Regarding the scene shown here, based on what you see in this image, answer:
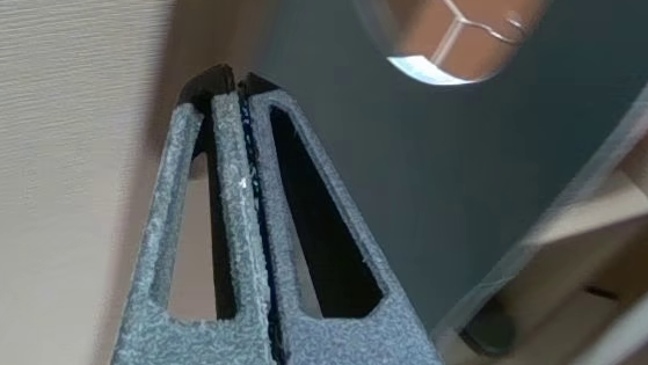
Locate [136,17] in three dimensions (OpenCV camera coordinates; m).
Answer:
(-0.052, -0.045, 0.199)

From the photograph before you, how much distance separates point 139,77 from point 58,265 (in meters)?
0.100

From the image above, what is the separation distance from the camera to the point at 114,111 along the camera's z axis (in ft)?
0.742

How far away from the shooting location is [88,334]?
338 millimetres

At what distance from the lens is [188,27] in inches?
8.21

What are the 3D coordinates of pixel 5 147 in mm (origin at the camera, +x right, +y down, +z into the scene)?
(-96, -10, 213)

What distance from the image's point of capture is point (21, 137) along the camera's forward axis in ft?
0.700

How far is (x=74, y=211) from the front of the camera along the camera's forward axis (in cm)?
25.7

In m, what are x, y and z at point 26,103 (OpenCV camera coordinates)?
(-0.085, -0.022, 0.204)

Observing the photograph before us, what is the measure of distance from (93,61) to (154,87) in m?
0.025

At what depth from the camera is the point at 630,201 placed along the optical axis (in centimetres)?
98.7

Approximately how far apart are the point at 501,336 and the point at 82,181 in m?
1.051

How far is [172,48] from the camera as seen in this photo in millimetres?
216

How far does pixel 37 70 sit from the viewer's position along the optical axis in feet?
0.644

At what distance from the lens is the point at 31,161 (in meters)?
0.224
